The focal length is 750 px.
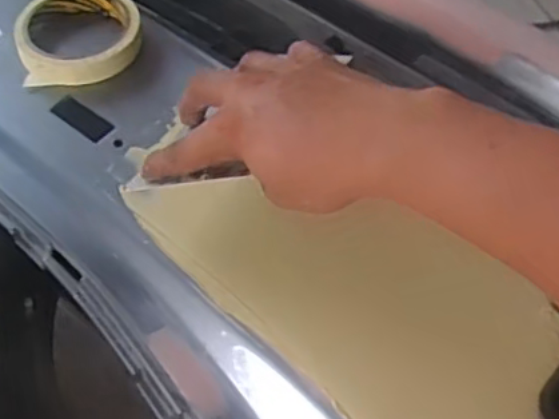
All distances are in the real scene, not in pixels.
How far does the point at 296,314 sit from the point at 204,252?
7.0 centimetres

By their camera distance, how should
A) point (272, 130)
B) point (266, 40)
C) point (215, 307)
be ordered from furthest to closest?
point (266, 40) → point (215, 307) → point (272, 130)

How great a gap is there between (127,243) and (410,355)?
19.0 centimetres

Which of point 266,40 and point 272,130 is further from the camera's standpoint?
point 266,40

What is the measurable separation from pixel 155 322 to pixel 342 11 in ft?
1.19

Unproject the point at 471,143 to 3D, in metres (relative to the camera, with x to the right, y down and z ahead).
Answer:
(0.080, -0.028, 0.329)

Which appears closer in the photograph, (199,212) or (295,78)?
(295,78)

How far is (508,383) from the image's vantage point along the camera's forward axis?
1.509 ft

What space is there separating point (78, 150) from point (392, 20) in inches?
12.26

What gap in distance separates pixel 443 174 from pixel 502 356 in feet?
0.58

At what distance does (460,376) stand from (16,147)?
33.8 centimetres

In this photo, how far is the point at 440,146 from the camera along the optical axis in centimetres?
33.4

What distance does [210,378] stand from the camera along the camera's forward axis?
0.45 metres

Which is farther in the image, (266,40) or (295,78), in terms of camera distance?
(266,40)

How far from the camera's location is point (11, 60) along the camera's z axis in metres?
0.57

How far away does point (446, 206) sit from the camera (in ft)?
1.10

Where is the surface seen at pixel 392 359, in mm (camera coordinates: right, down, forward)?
(66, 88, 452)

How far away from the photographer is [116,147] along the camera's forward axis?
521 millimetres

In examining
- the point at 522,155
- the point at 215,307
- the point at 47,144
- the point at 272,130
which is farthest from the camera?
the point at 47,144

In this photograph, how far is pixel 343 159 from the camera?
354mm

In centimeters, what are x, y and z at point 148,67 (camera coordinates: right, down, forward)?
(-10.1, -11.0, 57.5)

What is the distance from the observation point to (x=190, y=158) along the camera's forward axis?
0.42m

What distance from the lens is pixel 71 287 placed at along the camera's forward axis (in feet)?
1.59
